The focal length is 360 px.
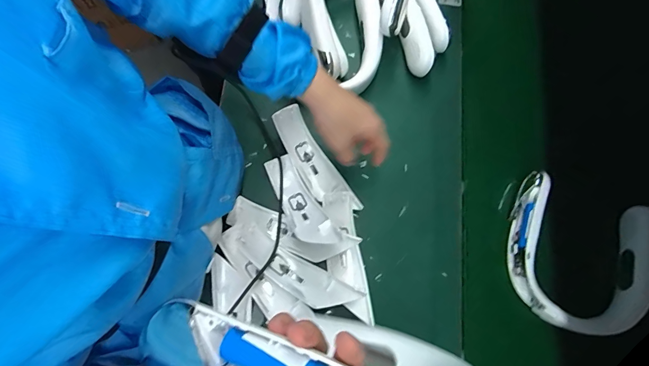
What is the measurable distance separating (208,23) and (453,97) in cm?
40.5

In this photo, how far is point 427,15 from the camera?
0.592 meters

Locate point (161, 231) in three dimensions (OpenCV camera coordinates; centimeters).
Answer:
(-12.2, 3.6, 27.1)

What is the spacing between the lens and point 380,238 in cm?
55.5

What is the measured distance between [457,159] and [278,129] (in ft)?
0.902

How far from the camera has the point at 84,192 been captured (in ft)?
0.687

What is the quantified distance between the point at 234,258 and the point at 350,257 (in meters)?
0.162

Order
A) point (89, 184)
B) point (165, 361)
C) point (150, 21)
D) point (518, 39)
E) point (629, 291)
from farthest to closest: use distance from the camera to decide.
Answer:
point (518, 39) → point (629, 291) → point (150, 21) → point (165, 361) → point (89, 184)

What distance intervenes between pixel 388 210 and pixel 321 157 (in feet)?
0.434

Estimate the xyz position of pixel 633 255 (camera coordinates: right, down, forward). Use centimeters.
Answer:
(44.3, 10.3, 53.1)

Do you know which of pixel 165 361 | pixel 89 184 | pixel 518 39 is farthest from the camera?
pixel 518 39

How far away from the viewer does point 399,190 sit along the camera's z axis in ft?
1.858

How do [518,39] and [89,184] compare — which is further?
[518,39]

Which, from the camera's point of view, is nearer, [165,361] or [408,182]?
[165,361]

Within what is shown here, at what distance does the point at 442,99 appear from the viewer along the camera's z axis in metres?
0.588

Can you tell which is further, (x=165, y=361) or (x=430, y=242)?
(x=430, y=242)

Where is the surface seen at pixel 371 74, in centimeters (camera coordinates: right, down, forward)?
(7.5, -17.1, 57.7)

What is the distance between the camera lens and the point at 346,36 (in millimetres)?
631

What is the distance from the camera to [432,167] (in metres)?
0.564

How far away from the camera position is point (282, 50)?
1.157ft

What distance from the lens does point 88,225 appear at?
22.1 centimetres

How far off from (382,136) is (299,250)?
0.661 ft

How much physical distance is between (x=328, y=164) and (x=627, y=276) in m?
0.453
